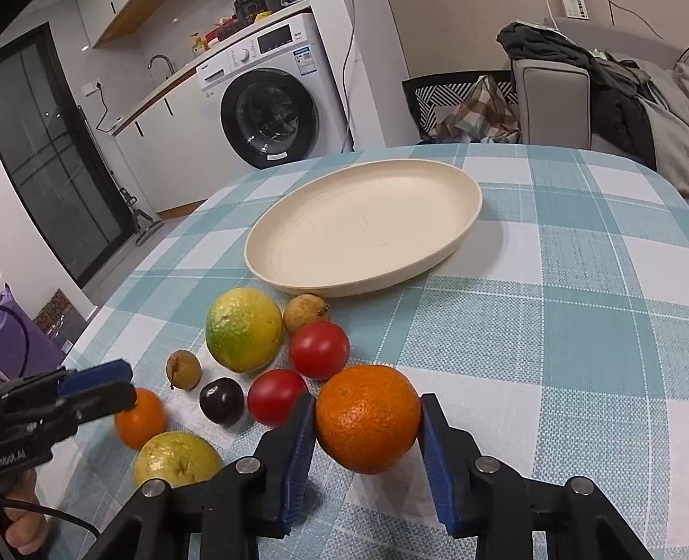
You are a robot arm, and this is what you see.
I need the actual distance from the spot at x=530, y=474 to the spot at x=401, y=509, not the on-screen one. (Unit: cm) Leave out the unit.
6.1
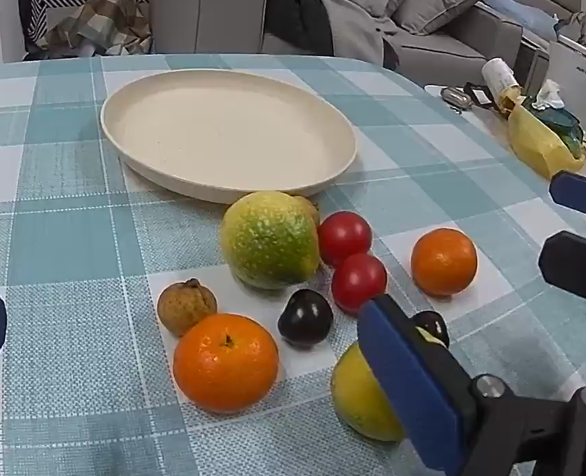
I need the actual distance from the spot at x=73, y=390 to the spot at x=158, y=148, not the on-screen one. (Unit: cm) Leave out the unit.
23.0
